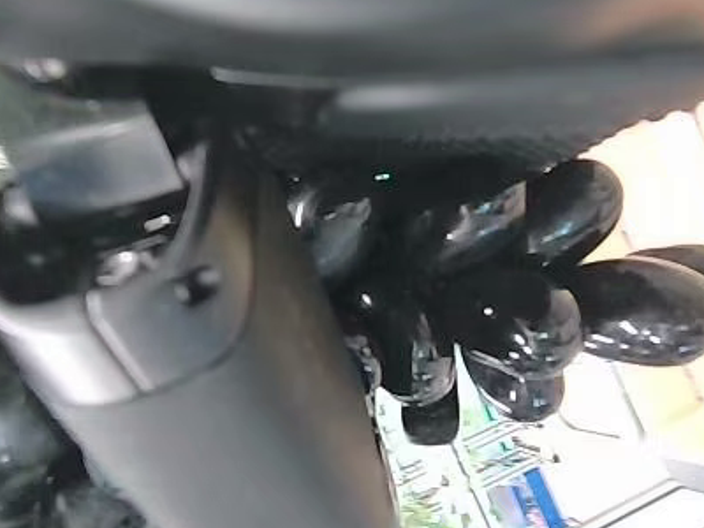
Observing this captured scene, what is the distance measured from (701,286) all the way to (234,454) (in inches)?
3.43

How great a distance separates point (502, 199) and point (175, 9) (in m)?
0.06

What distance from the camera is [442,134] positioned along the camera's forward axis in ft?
0.21

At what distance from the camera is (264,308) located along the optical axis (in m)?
0.06

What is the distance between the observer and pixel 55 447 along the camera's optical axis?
8.6cm

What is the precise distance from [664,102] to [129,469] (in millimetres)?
75

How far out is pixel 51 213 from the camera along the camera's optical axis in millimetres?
57

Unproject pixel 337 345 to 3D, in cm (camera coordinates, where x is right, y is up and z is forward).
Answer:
(-0.2, -1.2, 7.6)

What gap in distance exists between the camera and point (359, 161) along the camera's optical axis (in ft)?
0.25

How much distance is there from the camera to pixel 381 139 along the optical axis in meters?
0.07

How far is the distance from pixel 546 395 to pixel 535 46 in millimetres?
74

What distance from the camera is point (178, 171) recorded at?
0.181 ft

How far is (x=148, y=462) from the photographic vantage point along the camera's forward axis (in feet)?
0.20

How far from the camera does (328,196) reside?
0.09 m

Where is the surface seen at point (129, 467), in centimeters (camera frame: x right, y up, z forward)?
(-2.8, -2.5, 6.3)

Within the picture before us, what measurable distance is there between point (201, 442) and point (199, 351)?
0.044 feet

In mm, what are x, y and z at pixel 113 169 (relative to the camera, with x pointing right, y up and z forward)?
(-24, 9, 55)
